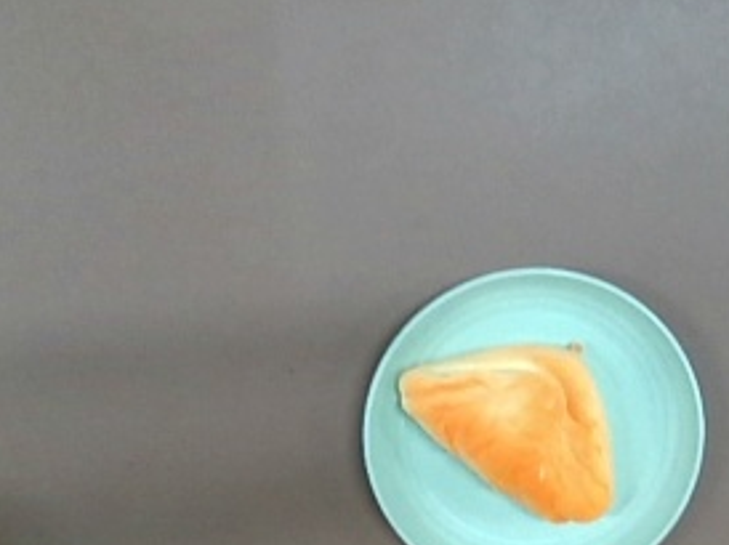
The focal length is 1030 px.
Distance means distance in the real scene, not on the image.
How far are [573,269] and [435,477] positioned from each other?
0.492 feet

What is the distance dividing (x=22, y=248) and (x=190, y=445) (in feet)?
0.51

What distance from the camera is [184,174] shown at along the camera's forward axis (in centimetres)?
62.1

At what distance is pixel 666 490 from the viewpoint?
0.60 m

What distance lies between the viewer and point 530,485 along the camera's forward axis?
1.937ft

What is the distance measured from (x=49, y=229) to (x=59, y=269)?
24 millimetres

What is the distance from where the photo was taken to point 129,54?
61.8 cm

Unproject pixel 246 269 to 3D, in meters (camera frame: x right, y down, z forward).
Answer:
(-0.070, -0.001, 0.623)

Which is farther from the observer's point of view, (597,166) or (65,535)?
(65,535)

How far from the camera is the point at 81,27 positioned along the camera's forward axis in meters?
0.62

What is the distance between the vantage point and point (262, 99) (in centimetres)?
61.4

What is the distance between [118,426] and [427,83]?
280mm

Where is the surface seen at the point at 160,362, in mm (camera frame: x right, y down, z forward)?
(-123, 56, 633)

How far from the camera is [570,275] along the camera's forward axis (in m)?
0.60

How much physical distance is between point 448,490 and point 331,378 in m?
0.10

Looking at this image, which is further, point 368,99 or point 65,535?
point 65,535

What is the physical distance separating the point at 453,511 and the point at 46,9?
0.38 m

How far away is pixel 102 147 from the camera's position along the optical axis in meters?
0.62

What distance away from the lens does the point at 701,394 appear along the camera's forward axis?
23.85 inches

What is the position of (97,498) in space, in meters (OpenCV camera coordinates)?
(-0.167, 0.143, 0.645)
